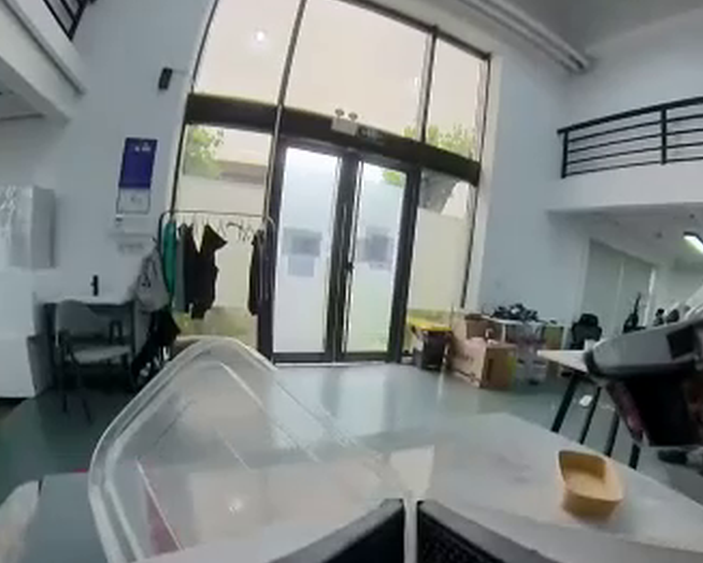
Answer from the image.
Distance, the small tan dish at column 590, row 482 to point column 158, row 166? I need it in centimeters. 356.7 centimeters
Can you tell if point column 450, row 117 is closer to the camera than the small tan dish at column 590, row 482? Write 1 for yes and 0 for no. 0
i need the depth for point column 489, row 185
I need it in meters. 3.915 meters
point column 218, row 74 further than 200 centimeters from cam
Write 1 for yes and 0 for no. 1
